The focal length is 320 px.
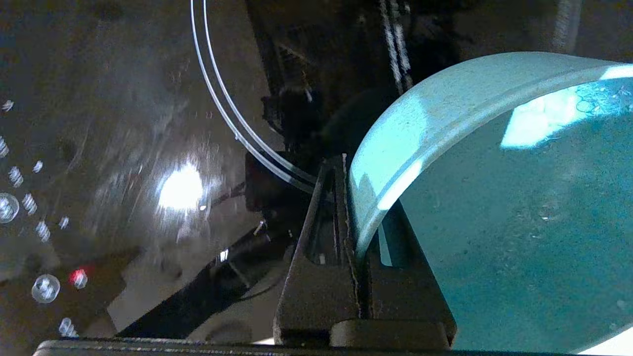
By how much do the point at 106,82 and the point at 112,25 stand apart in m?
0.030

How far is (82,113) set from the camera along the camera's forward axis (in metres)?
0.175

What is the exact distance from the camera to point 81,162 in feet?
0.599

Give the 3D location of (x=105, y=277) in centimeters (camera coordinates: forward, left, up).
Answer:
(19.6, 13.0, -5.9)

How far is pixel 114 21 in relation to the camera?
168 mm

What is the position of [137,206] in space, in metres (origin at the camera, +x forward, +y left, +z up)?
(0.194, 0.109, -0.015)

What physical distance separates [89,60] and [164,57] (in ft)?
0.126

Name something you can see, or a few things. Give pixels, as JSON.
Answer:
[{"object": "light blue bowl", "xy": [494, 222]}]

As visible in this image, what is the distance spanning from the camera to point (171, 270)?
20.3 cm

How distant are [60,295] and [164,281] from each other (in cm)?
6.4

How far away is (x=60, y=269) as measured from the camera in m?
0.193

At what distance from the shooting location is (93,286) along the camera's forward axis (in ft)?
0.646

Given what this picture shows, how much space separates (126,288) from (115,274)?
0.011m

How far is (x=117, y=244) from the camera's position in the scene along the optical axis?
19.4 centimetres

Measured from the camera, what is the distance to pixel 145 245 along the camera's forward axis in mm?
197
